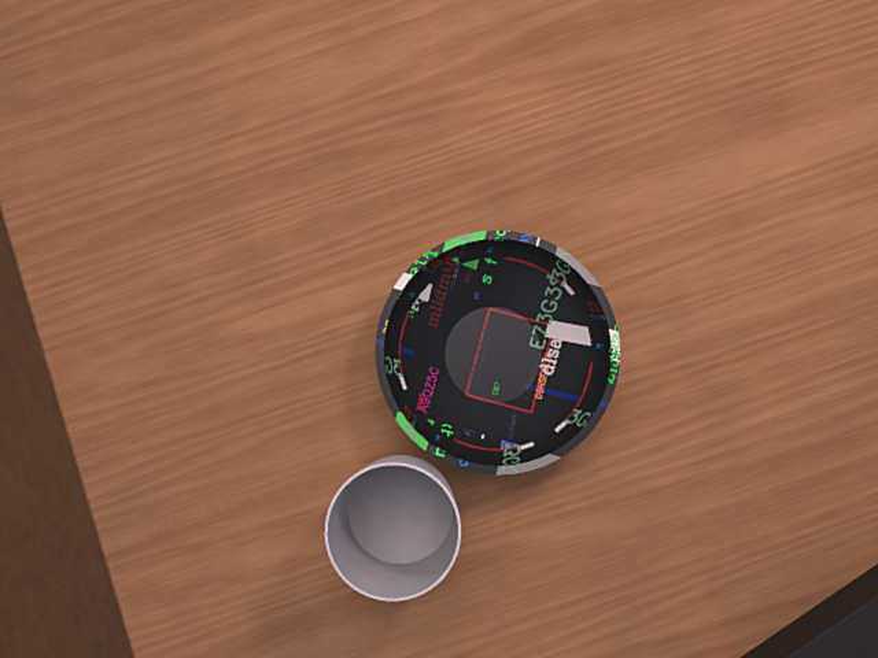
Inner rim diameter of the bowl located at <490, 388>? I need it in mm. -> 117
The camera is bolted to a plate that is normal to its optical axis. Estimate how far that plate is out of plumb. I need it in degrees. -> 85
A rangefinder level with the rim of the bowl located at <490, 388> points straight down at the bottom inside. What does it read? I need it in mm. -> 34
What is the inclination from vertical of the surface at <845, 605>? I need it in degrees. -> 0
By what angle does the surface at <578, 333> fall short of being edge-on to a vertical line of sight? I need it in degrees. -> 47
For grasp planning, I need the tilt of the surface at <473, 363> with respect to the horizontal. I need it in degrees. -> 0
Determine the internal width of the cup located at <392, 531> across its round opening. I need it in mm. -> 60
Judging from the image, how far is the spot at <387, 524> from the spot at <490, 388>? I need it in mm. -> 92
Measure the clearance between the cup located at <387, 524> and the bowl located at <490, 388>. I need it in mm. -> 6
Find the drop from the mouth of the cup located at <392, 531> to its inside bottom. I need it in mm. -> 74
